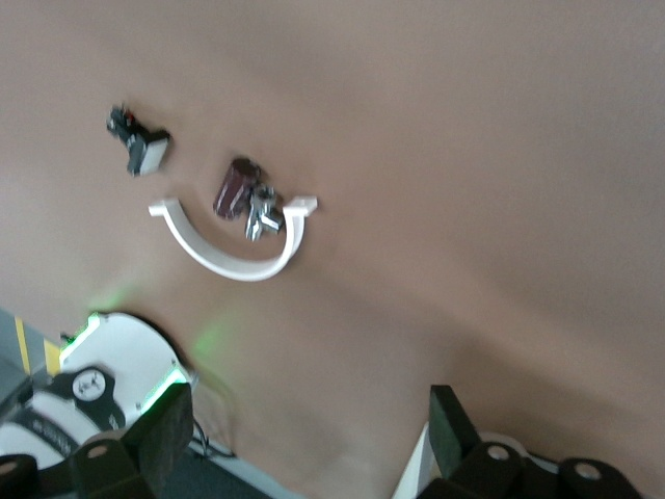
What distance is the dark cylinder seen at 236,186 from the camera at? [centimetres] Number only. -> 38
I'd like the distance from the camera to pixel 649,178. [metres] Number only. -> 0.29
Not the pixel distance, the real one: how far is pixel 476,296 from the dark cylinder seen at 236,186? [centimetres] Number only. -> 25
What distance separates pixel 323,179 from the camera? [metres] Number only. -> 0.38
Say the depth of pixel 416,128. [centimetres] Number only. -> 32
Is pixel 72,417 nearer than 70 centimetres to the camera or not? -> Yes
